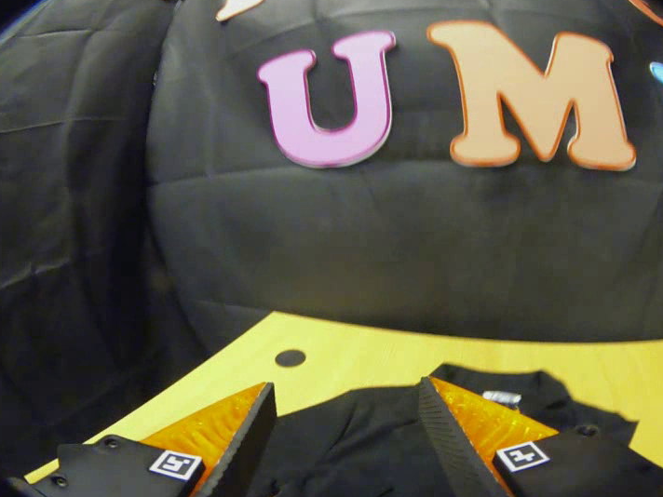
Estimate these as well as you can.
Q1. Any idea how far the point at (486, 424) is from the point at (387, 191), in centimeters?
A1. That's roughly 49.3 cm.

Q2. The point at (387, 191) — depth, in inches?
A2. It's roughly 21.2 in from the lens.

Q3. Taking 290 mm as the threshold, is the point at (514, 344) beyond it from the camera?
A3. Yes

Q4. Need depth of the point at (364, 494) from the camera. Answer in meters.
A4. About 0.201 m from the camera.

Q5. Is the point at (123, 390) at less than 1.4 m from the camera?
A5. Yes

